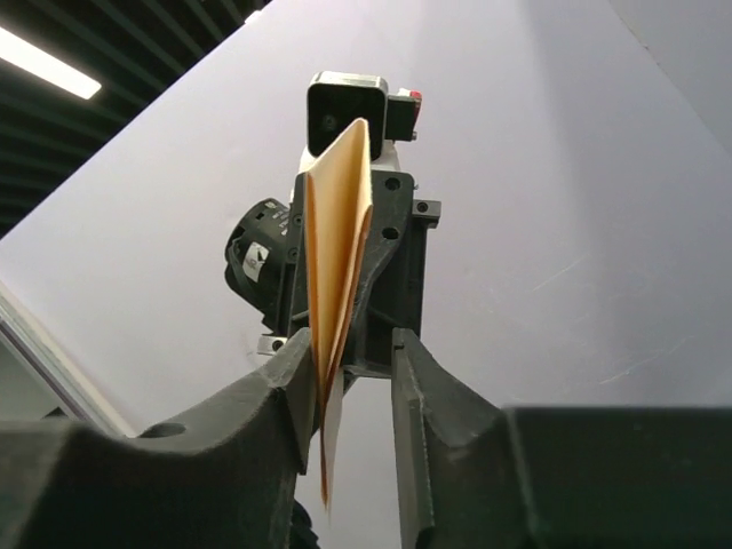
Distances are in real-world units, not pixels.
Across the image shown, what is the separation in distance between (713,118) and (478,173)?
364 mm

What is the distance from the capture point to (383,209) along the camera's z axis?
235mm

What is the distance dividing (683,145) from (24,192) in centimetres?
321.0

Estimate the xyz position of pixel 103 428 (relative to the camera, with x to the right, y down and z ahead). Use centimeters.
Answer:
(-42.0, 24.6, 79.6)

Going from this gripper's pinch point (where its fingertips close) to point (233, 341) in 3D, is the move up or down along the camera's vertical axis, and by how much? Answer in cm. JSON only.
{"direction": "down", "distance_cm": 9.0}

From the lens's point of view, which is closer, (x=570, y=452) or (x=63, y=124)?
(x=570, y=452)

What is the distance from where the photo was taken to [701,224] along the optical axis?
2.478ft

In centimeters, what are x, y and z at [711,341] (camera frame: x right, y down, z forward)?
(55.0, 10.6, 76.7)

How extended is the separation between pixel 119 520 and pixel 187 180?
2.695 feet

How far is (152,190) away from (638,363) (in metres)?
0.825

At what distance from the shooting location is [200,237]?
0.805 meters

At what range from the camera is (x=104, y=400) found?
0.825 m

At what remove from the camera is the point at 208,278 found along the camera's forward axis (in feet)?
2.658

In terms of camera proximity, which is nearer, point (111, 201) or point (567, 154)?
point (567, 154)

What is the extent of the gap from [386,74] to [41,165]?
2730mm

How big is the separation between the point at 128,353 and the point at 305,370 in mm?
807

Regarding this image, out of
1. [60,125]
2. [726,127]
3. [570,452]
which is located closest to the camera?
[570,452]

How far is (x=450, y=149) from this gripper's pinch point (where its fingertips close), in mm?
665

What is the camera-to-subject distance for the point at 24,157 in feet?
8.573

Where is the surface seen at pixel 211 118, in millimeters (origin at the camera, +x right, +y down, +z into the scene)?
(-244, -246, 789)

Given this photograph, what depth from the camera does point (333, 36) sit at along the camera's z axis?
76.5 centimetres

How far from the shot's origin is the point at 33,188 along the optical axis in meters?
2.882

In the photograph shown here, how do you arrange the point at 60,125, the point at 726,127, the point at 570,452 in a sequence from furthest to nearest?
the point at 60,125, the point at 726,127, the point at 570,452

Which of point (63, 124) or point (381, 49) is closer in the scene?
point (381, 49)

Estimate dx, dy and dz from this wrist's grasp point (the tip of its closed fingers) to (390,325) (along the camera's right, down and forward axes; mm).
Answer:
(16, 5, 84)

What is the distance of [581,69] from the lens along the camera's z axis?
29.43 inches

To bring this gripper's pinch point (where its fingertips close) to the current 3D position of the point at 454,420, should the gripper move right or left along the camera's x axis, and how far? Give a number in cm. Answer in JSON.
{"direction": "right", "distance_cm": 1.8}
